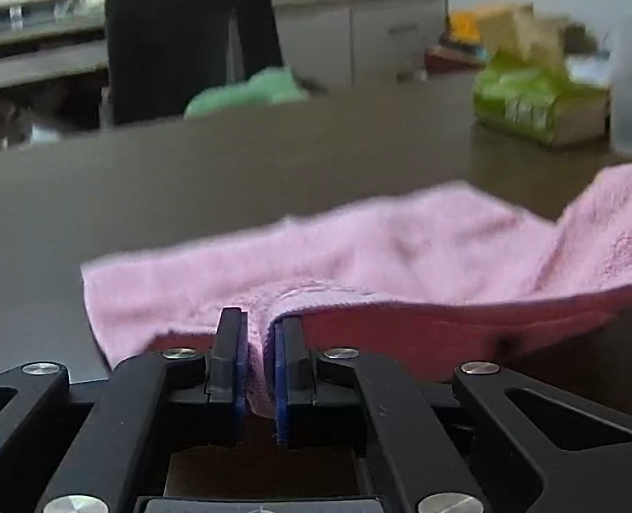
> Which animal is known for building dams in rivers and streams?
The beaver.
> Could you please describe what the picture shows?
A black robotic gripper holds the edge of a pink towel over a dark table, with a green cloth, a green package, a black chair and other items in the background.
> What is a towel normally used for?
A towel is normally used for drying or wiping things.
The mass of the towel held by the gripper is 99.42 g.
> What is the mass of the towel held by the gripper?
99.42 g
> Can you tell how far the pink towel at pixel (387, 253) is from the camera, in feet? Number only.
1.3
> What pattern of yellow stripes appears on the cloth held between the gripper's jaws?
It has no yellow stripes; it is plain pink.
